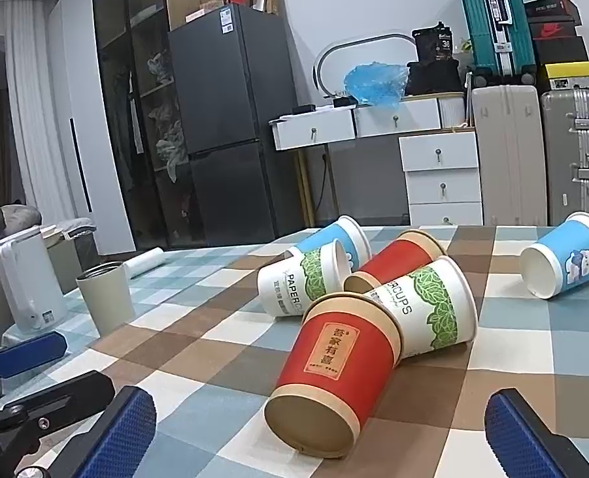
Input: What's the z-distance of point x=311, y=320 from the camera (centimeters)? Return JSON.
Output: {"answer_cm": 25.8}
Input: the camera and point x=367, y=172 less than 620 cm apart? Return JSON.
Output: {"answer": true}
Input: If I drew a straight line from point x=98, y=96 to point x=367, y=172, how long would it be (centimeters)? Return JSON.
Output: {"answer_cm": 248.2}
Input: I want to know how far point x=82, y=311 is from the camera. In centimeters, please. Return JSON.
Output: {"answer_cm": 88.8}
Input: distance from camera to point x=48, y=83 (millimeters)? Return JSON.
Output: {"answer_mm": 3292}
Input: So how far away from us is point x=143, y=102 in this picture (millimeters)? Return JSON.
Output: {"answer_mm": 2965}
